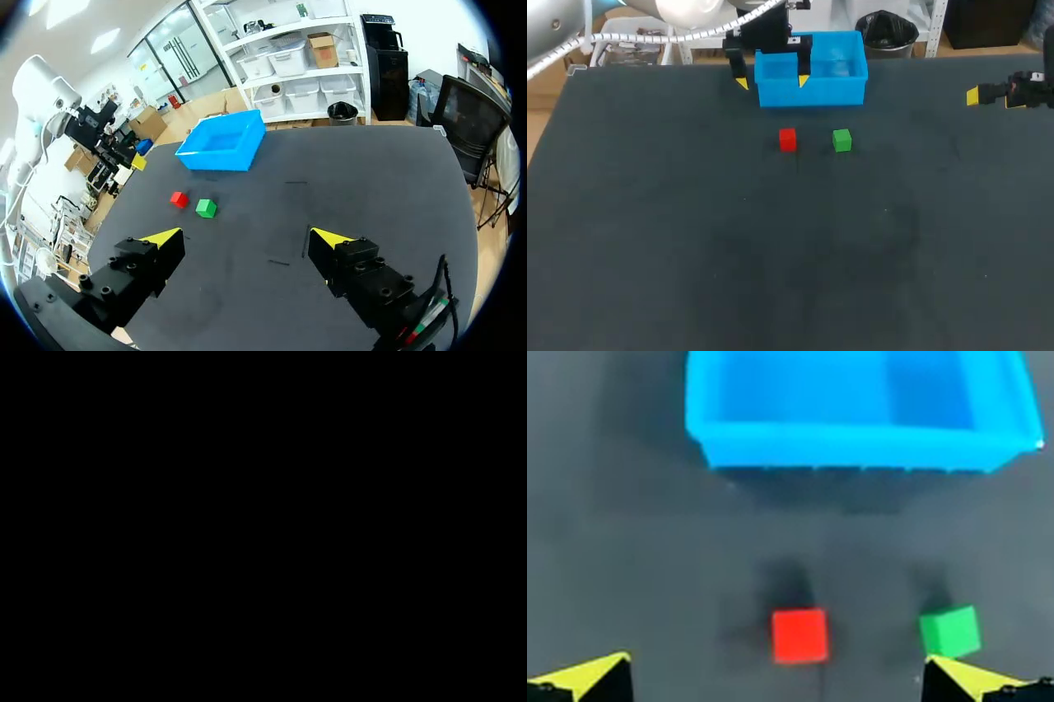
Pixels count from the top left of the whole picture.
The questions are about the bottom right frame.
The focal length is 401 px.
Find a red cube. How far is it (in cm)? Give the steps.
Position in the image: (798, 636)
Edges: (770, 638), (827, 634)
Apparent size = √((827 - 770)² + (638 - 634)²) = 57 px
Physical size ≈ 3.4 cm
Distance = focal length × physical size / apparent size = 401 × 3.4 / 57 = 23.9 cm
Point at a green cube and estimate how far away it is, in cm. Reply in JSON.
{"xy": [950, 630], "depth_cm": 23.3}
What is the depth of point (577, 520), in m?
0.262
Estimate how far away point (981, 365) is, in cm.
27.7
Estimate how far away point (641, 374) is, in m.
0.294
